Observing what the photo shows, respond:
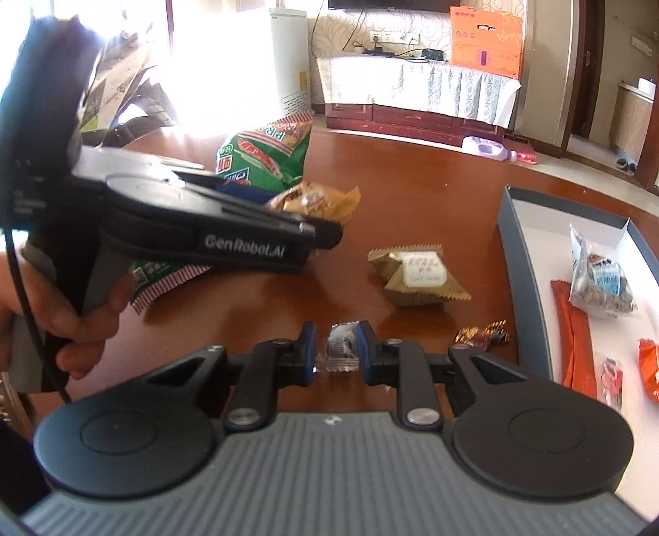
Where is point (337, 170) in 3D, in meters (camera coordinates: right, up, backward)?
(0.003, 0.106, -0.387)

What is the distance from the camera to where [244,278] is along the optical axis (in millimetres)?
240

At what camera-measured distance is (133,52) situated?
78.4 cm

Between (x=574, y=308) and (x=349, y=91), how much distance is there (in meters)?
1.89

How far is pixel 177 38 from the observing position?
1574 mm

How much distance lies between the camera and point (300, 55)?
1.82 meters

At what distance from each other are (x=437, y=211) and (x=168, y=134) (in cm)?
64.7

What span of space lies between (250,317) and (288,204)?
0.09m

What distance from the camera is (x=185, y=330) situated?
198mm

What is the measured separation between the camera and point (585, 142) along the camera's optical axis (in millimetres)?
2117

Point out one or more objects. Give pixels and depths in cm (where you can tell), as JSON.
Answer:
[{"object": "orange packet", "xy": [649, 367]}, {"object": "pastry wrapper", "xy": [418, 273], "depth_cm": 19.2}, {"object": "long orange-red stick sachet", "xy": [574, 334], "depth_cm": 15.4}, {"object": "small clear-wrapped candy", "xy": [341, 348]}]

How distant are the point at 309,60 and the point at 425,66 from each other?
0.98m

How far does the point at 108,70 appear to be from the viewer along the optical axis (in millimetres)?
713

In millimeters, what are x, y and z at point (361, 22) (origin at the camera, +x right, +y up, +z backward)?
(190, 1645, -1726)

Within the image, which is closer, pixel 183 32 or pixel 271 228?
pixel 271 228

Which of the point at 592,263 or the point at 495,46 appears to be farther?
the point at 495,46

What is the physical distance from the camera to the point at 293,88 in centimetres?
187.9

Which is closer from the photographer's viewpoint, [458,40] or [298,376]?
[298,376]
